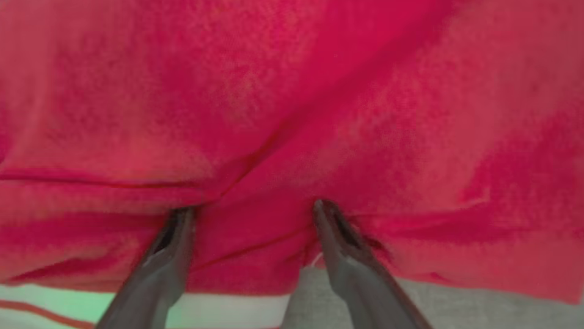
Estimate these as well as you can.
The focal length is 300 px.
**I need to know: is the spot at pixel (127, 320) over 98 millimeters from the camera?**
No

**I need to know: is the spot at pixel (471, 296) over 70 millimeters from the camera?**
Yes

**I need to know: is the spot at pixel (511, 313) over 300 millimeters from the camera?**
No

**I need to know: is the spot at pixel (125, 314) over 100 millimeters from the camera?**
No

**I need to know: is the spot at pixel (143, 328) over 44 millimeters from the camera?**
Yes

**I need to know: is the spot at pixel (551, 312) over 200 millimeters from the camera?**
No

